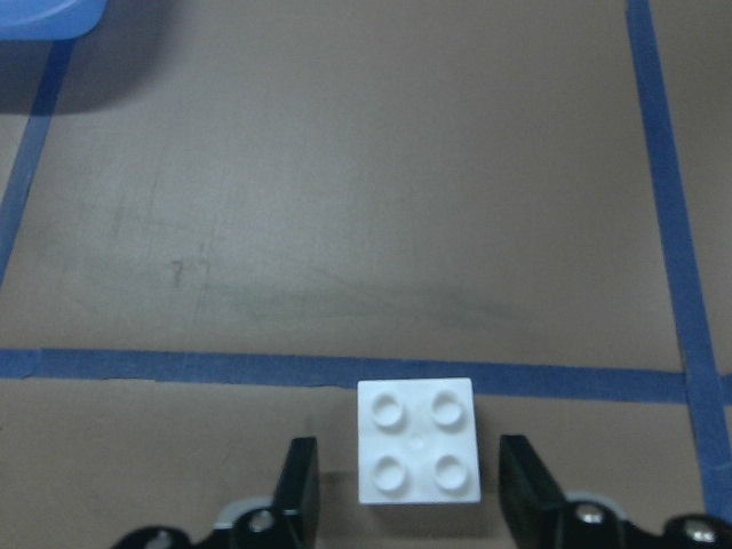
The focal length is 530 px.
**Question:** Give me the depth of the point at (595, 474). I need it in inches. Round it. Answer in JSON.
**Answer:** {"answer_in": 6}

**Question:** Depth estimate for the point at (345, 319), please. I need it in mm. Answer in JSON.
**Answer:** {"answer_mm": 176}

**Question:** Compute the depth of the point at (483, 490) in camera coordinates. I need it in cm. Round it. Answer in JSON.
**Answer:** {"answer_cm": 16}

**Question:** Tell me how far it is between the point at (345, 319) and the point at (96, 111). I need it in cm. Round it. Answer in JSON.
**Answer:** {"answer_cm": 13}

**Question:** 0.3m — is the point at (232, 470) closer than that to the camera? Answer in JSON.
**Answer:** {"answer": true}

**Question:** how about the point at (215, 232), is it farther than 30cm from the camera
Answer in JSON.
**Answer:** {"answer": false}

